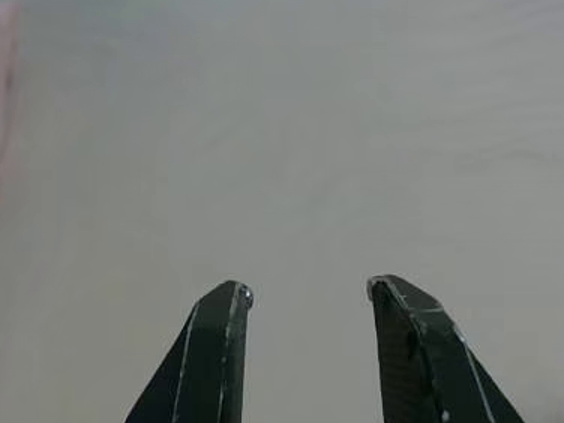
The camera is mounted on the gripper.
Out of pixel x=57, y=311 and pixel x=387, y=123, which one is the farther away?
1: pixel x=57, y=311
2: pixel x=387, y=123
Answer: 2
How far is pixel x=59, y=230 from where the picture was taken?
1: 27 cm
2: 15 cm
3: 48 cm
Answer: 3
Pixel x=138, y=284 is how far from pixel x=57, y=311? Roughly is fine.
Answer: 6 cm
